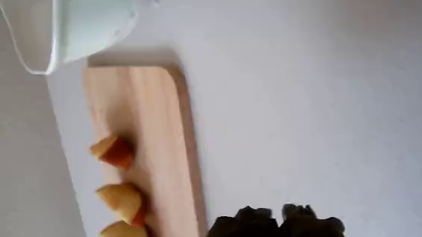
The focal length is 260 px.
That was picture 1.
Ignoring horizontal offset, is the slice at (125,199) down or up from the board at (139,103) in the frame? down
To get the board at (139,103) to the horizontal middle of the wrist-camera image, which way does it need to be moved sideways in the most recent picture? right
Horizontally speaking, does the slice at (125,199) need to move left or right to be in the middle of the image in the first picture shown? right
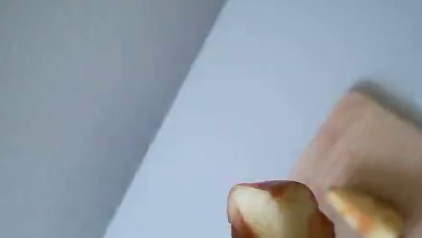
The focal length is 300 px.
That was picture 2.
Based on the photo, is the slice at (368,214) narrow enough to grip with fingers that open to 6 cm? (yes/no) yes
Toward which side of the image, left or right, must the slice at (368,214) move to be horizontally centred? left
